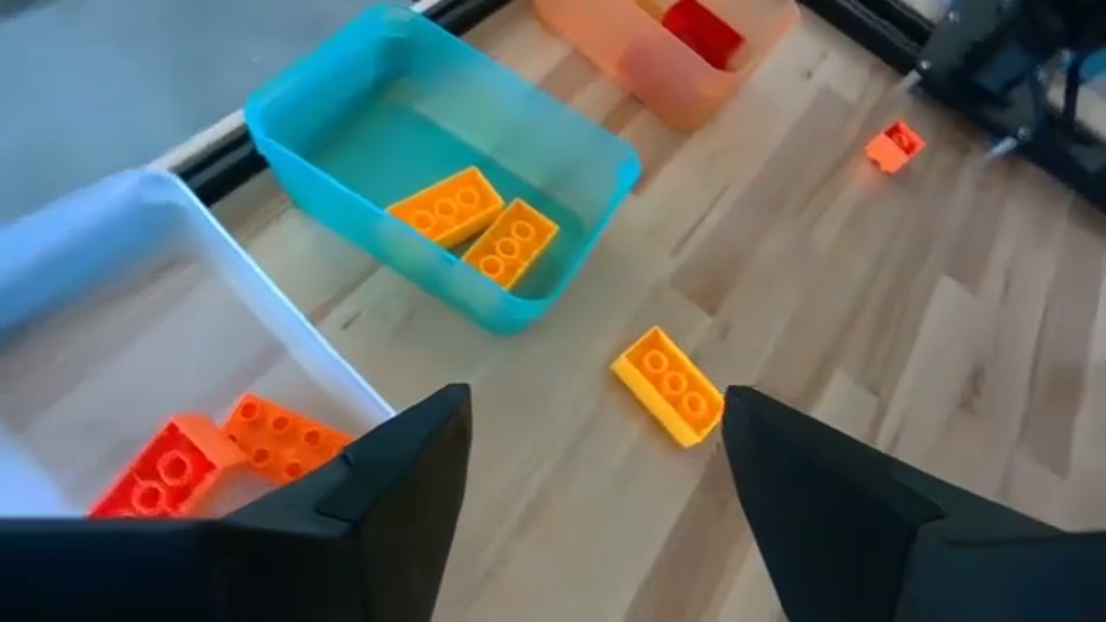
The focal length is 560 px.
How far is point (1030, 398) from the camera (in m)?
0.409
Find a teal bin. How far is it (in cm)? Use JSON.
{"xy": [355, 121], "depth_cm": 36.4}
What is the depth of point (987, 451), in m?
0.380
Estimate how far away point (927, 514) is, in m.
0.061
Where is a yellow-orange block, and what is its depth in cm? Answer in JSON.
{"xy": [669, 384], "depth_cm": 32.8}
